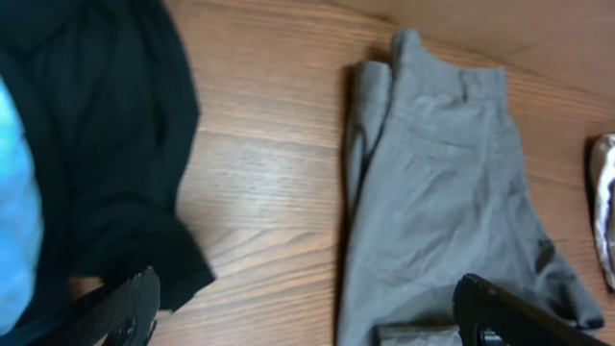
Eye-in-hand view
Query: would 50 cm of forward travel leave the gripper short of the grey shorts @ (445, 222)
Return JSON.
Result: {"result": false}
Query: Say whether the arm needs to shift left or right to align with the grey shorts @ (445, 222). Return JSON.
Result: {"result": "right"}
